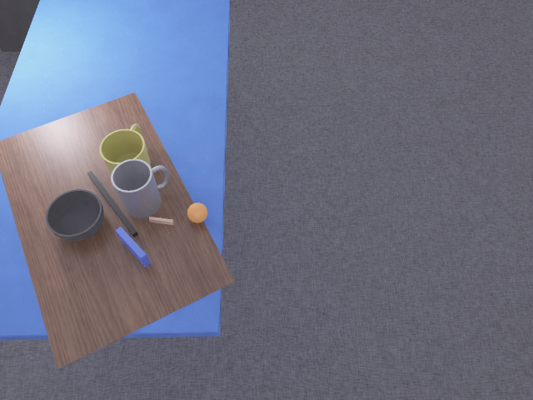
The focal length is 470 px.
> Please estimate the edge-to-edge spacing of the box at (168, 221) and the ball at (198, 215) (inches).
1.3
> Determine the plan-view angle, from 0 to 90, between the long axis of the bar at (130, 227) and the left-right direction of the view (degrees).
51
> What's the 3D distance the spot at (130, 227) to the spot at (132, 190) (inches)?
3.6
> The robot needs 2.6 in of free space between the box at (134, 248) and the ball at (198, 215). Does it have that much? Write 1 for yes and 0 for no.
1
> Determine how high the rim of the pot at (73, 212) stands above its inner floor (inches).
1.6
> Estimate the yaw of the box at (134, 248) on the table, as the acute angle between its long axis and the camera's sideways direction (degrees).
46
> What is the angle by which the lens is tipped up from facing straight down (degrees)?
32
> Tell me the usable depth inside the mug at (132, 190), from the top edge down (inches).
4.2
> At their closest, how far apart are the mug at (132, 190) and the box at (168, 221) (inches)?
0.3
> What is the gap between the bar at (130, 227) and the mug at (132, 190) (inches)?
0.4
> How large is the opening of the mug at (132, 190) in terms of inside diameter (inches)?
2.9
